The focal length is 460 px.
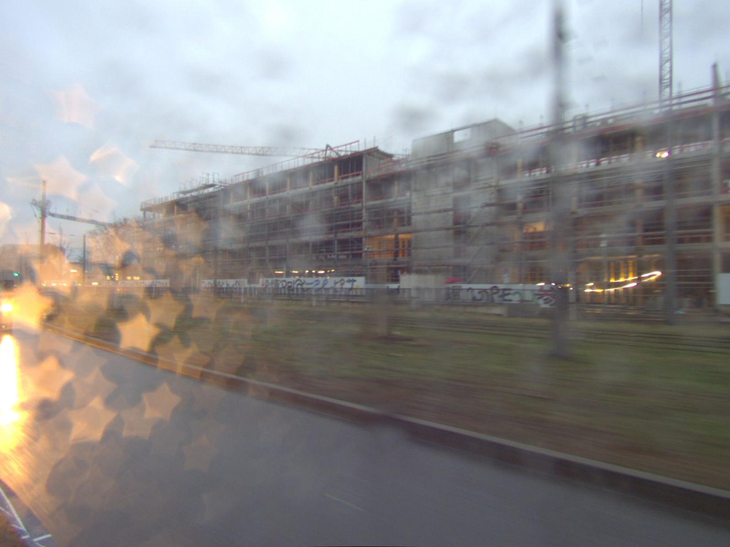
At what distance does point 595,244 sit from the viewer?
46.8 metres

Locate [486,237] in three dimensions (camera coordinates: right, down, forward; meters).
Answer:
(13.17, -3.75, 49.19)

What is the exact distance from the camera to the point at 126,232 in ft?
86.4

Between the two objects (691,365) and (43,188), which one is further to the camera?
(43,188)

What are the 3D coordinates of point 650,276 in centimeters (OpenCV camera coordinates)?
(2723, 24, 4334)

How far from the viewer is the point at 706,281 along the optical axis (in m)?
35.0

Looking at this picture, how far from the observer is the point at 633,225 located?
38326 millimetres

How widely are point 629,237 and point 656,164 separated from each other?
636 centimetres

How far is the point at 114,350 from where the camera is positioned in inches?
386

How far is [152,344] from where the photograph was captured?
10.3 metres

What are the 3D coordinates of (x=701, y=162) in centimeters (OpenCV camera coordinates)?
(2824, -907, 3804)

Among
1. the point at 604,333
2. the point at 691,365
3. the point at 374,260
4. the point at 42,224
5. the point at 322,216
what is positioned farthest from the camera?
the point at 322,216

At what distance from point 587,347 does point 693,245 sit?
1306 inches

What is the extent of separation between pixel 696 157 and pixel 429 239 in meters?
26.3

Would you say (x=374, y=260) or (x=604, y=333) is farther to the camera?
(x=374, y=260)

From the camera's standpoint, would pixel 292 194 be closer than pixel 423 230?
No

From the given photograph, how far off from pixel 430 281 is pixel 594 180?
61.3 feet

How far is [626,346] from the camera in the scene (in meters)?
11.9

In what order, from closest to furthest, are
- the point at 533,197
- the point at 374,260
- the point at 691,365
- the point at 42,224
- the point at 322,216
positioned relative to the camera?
the point at 691,365, the point at 42,224, the point at 533,197, the point at 374,260, the point at 322,216

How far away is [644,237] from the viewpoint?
39499 millimetres

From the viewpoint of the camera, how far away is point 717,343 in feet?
41.5

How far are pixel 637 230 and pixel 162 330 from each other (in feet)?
131

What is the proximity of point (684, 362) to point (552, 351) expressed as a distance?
96.2 inches
